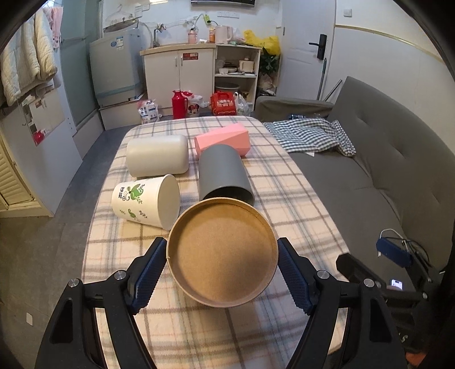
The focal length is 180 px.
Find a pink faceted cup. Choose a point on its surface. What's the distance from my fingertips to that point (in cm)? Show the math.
Where the fingertips would meet: pixel (221, 239), depth ~ 13.1 cm
Pink faceted cup: pixel (224, 139), depth ~ 30.8 cm
Ahead = object depth - fingertip depth = 30.8 - 13.1 = 17.7 cm
Right of the fingertips ~ 0.6 cm
Down from the fingertips ~ -13.4 cm
Straight-line distance = sqrt(ahead**2 + right**2 + down**2) = sqrt(17.7**2 + 0.6**2 + (-13.4)**2) = 22.2 cm
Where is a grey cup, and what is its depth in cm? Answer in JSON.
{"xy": [222, 173], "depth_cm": 21.6}
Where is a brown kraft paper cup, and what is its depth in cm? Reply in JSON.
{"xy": [223, 254], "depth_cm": 11.2}
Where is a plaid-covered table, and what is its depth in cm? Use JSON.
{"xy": [256, 181], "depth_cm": 30.7}
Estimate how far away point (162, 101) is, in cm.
160.6
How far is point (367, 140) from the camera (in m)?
0.664
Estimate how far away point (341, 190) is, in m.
0.601
